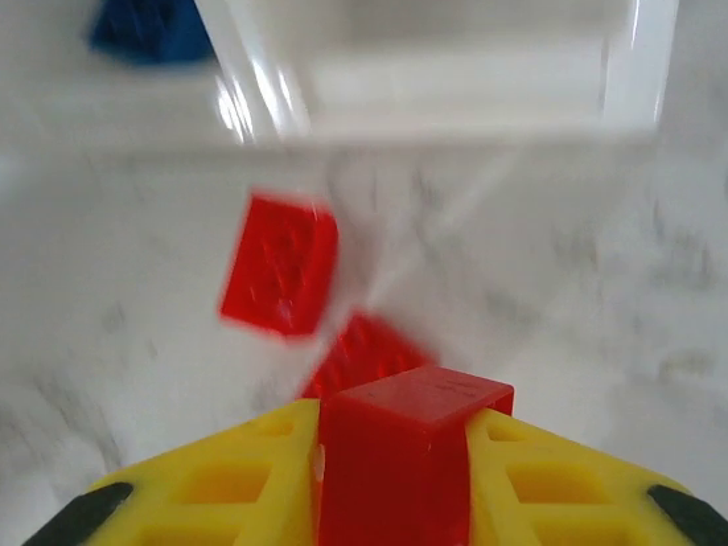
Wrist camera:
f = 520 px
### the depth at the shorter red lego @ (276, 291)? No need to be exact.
about 7 in

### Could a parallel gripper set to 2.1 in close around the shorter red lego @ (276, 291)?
yes

